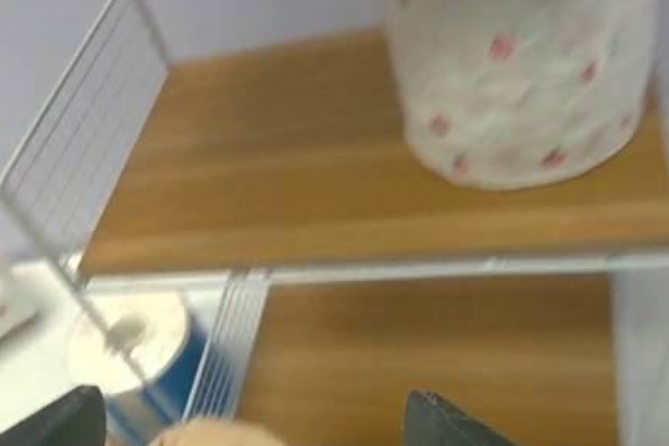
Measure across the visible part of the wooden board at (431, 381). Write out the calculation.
Real size ~ 28.5 cm
Endpoints: (247, 381), (613, 381)
Apparent size = 613 - 247 = 366 px
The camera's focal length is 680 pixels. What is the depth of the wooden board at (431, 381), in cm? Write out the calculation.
Distance = focal length * real size / apparent size = 680 * 28.5 / 366 = 53.0 cm
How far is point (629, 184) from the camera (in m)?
0.282
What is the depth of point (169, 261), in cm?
35.1
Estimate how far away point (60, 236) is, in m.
0.768
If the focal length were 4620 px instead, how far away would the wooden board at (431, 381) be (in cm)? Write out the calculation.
Distance = focal length * real size / apparent size = 4620 * 28.5 / 366 = 359.8 cm
